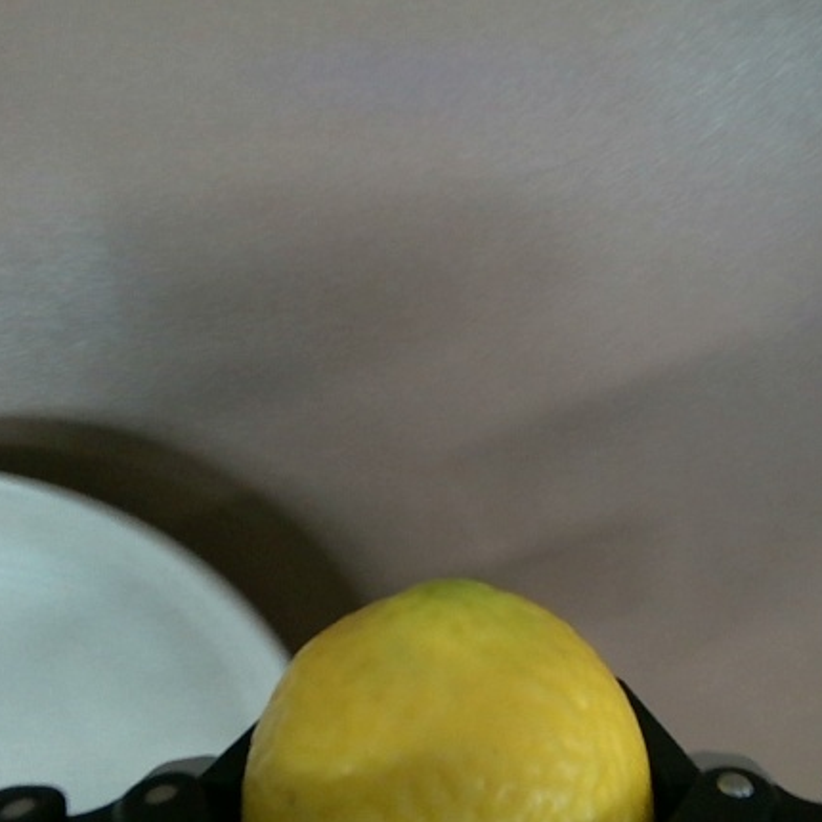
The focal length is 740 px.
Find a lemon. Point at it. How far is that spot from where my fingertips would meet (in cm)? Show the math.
Where the fingertips would meet: at (464, 696), depth ~ 16.4 cm
Lemon: at (446, 738), depth ~ 9.4 cm
Forward = object depth - fingertip depth = 9.4 - 16.4 = -7.0 cm
Right of the fingertips ~ 0.2 cm
Down from the fingertips ~ -2.0 cm
Total distance = sqrt(forward**2 + right**2 + down**2) = sqrt((-7.0)**2 + 0.2**2 + (-2.0)**2) = 7.3 cm
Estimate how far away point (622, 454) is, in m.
0.207
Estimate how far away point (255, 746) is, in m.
0.107
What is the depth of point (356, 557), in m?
0.212
